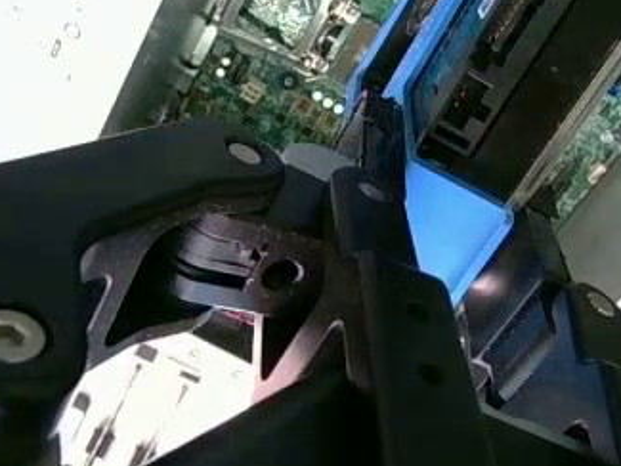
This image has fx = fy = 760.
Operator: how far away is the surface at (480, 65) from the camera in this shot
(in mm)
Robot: Approximately 141 mm
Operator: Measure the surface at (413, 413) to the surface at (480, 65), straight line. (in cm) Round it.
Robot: Approximately 9 cm
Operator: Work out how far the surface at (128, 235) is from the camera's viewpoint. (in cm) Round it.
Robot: Approximately 9 cm
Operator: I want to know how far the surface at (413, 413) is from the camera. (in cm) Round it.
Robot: Approximately 8 cm
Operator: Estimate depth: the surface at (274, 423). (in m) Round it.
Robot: Approximately 0.08 m
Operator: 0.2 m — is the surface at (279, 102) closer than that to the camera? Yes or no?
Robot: No
